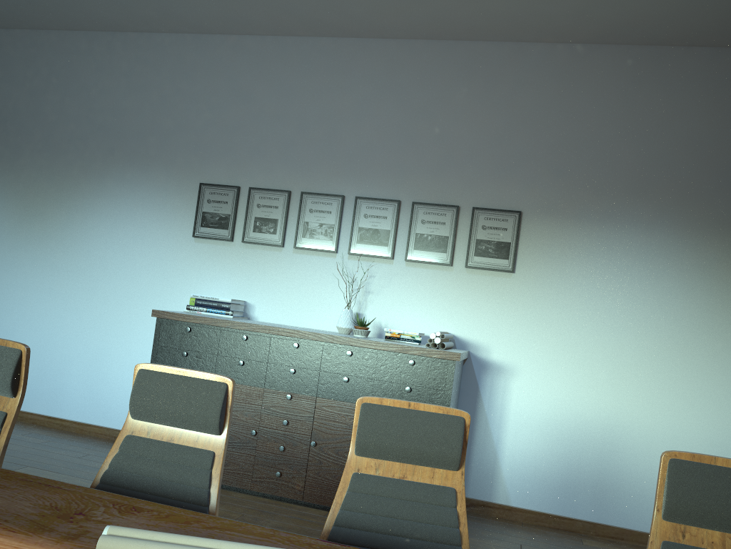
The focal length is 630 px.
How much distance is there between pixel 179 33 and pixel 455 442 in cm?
505

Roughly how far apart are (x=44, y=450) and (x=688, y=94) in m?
5.67

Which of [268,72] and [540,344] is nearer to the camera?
[540,344]

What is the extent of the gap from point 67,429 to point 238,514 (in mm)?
2493

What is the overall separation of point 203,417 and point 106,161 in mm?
4426

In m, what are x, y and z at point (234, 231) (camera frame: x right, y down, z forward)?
(-1.14, -0.63, 5.51)

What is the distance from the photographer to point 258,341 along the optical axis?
4625 mm

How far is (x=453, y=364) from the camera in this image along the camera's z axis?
429 centimetres

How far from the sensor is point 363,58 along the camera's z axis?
5.32 metres

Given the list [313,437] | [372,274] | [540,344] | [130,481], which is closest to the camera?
[130,481]

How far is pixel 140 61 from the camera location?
581cm

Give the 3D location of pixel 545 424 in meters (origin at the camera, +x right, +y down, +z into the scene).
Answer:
(1.38, 0.93, 4.84)

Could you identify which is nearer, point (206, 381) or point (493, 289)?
point (206, 381)

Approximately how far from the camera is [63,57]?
6012mm

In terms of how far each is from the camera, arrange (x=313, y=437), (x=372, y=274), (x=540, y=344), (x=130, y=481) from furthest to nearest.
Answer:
(x=372, y=274) > (x=540, y=344) > (x=313, y=437) > (x=130, y=481)

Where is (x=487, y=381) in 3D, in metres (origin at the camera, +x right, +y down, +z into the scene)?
(0.96, 0.61, 4.95)

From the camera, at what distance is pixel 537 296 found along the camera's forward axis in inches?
193

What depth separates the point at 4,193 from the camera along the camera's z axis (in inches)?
240

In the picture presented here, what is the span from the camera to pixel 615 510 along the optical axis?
469cm

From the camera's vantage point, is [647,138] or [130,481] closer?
[130,481]

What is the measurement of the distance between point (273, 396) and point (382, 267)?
140 cm

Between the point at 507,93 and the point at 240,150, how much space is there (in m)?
2.30

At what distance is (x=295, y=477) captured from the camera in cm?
451
